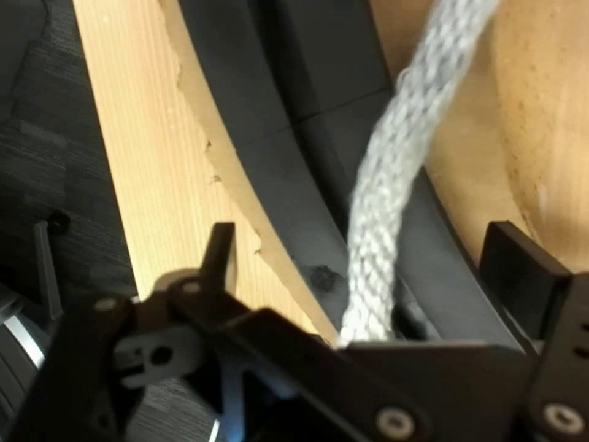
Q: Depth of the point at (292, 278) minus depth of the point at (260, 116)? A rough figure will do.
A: ~45 millimeters.
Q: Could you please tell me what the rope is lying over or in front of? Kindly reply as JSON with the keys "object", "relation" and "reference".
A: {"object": "rope", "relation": "over", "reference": "curved black track"}
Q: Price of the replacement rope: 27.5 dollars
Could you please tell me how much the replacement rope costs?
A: The replacement rope costs 27.5 dollars.
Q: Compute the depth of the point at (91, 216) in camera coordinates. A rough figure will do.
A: ~1414 millimeters.
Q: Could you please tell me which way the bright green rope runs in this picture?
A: The rope is actually whitish grey rather than bright green, and it runs from the top right down towards the bottom centre.
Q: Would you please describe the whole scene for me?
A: A pale braided rope runs down across a curved black piece with a channel in it, which is set against light wood. Black gripper parts with visible screws fill the bottom of the view. A dark floor can be seen on the left.
